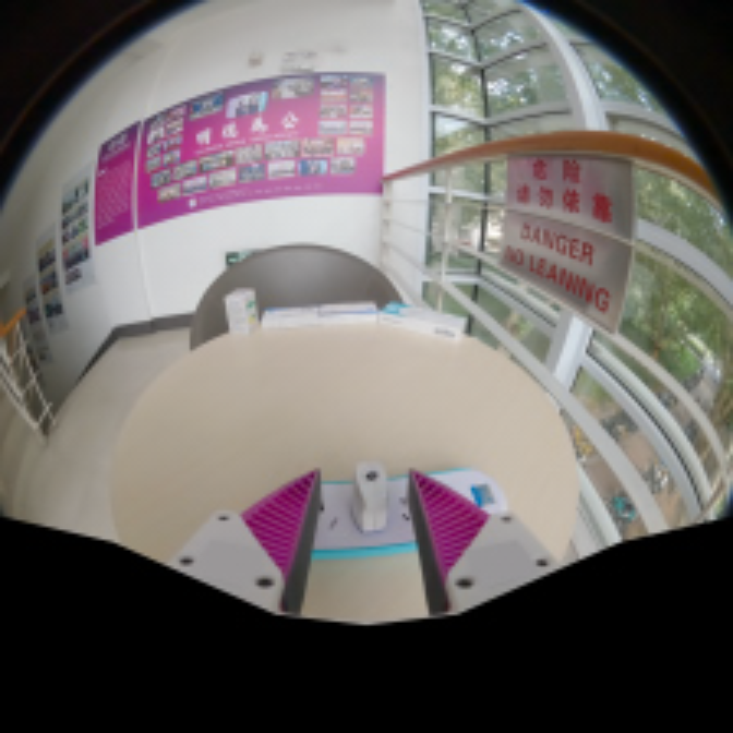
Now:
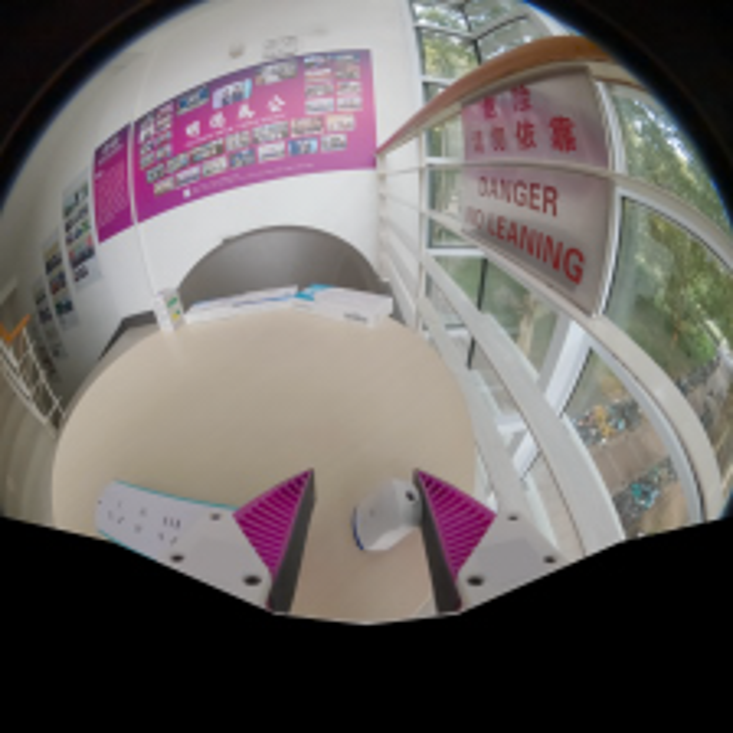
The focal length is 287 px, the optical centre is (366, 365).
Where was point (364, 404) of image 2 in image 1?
[486, 395]
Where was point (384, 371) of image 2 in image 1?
[485, 373]
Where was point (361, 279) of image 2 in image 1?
[387, 299]
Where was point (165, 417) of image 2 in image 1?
[302, 415]
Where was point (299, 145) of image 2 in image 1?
[309, 165]
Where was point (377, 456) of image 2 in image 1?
[513, 428]
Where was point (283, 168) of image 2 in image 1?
[291, 187]
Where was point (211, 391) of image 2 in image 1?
[345, 389]
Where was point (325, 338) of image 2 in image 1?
[426, 348]
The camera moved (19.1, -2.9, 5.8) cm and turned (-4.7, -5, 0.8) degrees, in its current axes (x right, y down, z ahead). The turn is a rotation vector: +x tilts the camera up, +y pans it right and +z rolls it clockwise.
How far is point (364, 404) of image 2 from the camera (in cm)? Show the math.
Same point in image 1: (486, 395)
Lens distortion: too large to triangulate
Depth by eye ≈ 28.5 cm
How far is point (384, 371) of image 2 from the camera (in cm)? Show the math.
Same point in image 1: (485, 373)
Lens distortion: too large to triangulate
Depth by eye ≈ 32.6 cm
